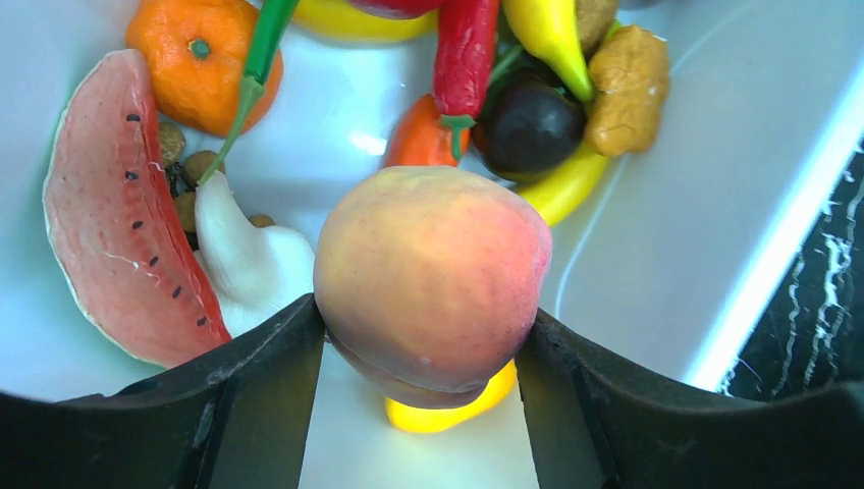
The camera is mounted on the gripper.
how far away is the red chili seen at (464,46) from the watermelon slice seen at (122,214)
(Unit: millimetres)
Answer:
175 millimetres
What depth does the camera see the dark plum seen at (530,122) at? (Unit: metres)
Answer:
0.23 metres
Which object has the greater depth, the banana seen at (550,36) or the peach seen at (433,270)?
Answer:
the banana
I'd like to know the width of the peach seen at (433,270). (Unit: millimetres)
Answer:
60 millimetres
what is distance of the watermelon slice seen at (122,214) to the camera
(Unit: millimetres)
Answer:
195 millimetres
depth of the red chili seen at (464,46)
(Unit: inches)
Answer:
8 inches
